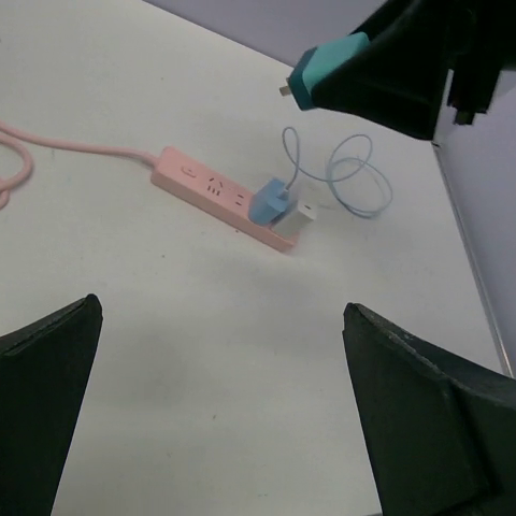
Is 'go right' good advice for getting the gripper to the pink power strip, judging by the camera view?
=> no
If the arm reached for the image centre instead of the pink power strip, which way would it need to shift to reach the pink power strip, left or right?
=> left
Do you disagree or agree: the gripper isn't to the left of the teal plug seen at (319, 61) in the wrist camera image.
=> disagree
If the arm drove the camera straight at either of the pink power strip or the teal plug at the same speed, which would leave more time to stop before impact?
=> the pink power strip
If the camera were focused on the teal plug, would switching to the pink power strip mean focusing nearer?
=> no
From the camera's view, which side of the teal plug, left or right, is nearer to the gripper?
=> left
